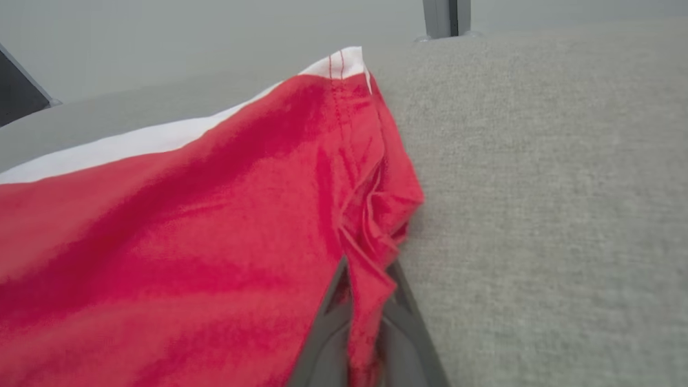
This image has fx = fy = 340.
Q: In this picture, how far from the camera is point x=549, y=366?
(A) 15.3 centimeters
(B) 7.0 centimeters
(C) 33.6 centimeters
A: B
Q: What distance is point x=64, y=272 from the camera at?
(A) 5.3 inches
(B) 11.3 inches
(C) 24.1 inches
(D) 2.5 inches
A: A
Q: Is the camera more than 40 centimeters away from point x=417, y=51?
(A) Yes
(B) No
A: B
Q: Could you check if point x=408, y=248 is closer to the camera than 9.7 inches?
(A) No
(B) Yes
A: B
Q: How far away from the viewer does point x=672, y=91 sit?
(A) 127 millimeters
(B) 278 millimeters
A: A
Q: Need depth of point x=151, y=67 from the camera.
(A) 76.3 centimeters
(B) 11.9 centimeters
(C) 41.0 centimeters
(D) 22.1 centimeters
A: A
